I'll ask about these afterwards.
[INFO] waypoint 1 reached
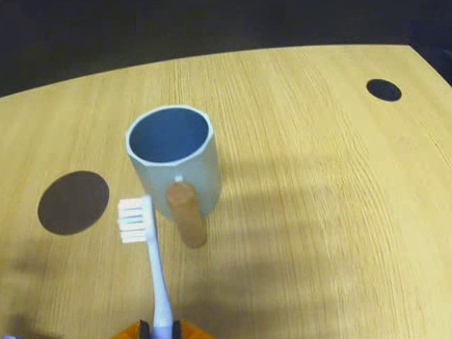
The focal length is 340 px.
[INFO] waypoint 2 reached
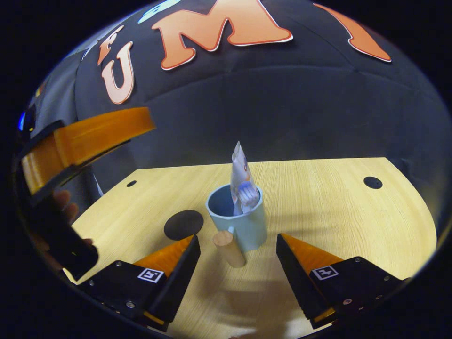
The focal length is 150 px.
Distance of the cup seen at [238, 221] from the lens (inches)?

About 5.9 inches

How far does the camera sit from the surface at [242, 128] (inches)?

About 15.2 inches

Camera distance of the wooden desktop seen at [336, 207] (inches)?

About 8.0 inches

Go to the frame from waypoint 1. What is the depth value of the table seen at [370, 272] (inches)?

About 10.6 inches

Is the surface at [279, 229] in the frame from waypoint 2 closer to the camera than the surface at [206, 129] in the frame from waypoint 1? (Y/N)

Y

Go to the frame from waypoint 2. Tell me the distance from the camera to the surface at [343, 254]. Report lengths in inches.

About 4.8 inches

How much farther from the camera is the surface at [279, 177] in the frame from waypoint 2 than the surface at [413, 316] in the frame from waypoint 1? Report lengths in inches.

4.4 inches

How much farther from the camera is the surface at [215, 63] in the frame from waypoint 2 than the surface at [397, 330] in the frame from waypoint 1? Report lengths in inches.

1.9 inches

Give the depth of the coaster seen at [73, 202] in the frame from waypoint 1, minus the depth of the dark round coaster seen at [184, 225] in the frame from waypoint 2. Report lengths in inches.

2.8 inches

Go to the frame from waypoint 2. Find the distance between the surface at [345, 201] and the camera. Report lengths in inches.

About 8.1 inches

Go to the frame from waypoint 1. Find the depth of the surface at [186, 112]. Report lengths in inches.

About 11.7 inches

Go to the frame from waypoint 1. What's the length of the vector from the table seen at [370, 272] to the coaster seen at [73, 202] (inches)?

About 12.6 inches

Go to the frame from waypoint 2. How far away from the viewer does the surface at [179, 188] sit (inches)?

About 16.3 inches

